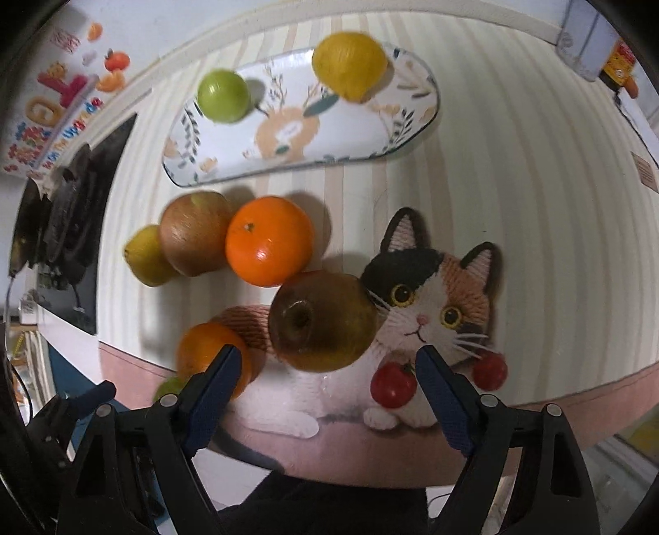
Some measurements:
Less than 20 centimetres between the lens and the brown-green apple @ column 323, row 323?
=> yes
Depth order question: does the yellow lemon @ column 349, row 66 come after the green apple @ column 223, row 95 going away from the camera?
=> no
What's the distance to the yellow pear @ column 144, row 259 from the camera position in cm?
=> 17.8 centimetres
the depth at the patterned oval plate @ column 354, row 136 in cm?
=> 18.2 centimetres
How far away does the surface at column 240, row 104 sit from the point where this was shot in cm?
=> 19.1 centimetres
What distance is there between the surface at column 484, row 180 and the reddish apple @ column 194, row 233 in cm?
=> 22.0 centimetres
